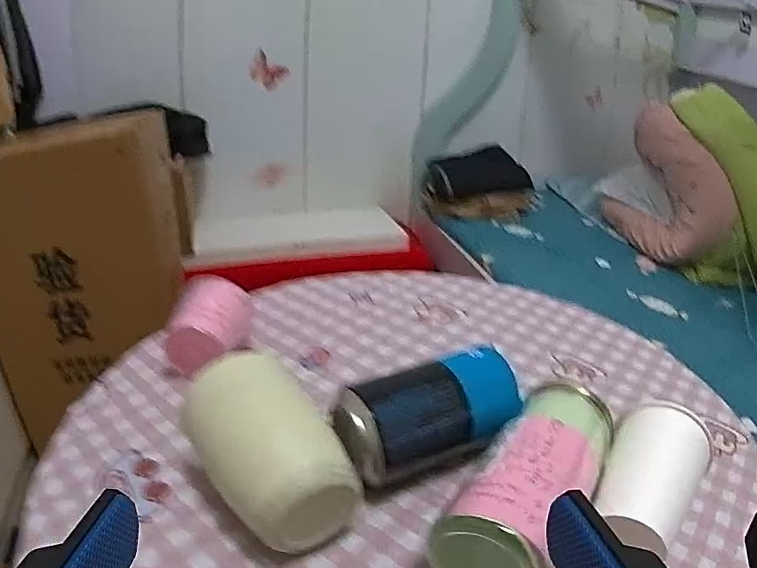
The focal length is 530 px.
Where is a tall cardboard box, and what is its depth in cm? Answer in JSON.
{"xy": [66, 218], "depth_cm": 93.4}
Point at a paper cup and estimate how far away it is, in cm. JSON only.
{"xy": [210, 323], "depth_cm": 41.1}
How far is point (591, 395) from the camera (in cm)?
30.9
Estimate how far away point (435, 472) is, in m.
0.340
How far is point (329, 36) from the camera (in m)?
1.485
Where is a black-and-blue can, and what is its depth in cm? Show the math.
Location: (420, 419)
Opposite edges: (414, 368), (444, 465)
Size in pixels = √((444 - 414)² + (465 - 368)²) = 102 px
Actual size ≈ 6.4 cm
Distance from the camera = focal length · actual size / size in pixels = 530 · 6.4 / 102 = 33.3 cm
